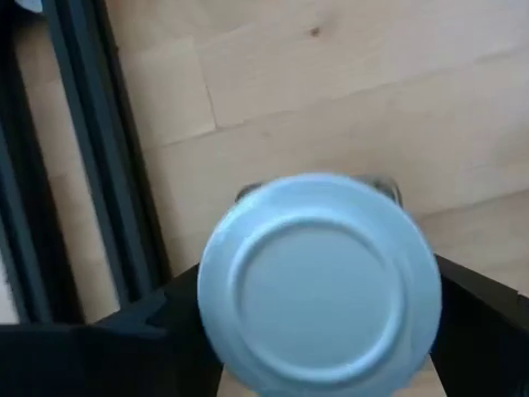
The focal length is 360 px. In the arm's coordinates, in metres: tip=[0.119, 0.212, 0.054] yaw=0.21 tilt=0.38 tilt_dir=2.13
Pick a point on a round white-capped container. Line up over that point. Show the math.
Round white-capped container: pixel (319, 298)
Going straight down, the gripper lands at: (314, 264)
Error right in the picture: about 0.002 m
Error up in the picture: about 0.002 m
Picture right, in the arm's axes = (cos(yaw), sin(yaw)) = (cos(0.21), sin(0.21)) = (0.978, 0.208)
Picture up, in the arm's axes = (-sin(yaw), cos(yaw)) = (-0.208, 0.978)
Move = error right * picture right + error up * picture up = 0.002 * (0.978, 0.208) + 0.002 * (-0.208, 0.978) = (0.002, 0.002) m
New position = tip + move = (0.119, 0.212) + (0.002, 0.002) = (0.121, 0.214) m
Length of the move = sqrt(0.002^2 + 0.002^2) = 0.003 m
Lined up to begin with (within 0.02 m)? 0.003 < 0.02, so yes
